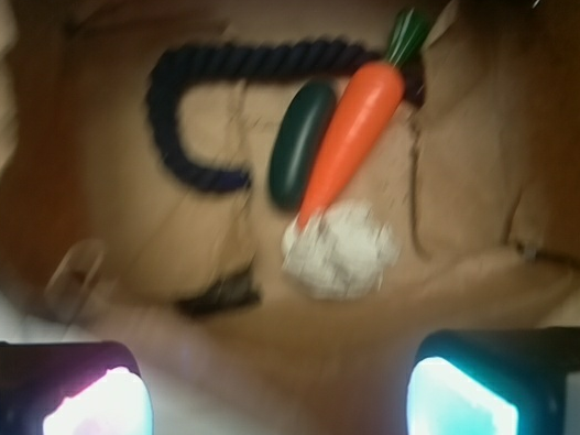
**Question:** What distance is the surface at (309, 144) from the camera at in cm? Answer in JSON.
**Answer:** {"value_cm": 21.1}

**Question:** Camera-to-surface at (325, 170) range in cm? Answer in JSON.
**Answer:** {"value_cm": 21.5}

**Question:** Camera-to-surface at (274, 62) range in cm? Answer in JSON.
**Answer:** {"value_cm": 21.8}

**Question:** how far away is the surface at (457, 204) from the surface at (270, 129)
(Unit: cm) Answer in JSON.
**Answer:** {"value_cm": 12.7}

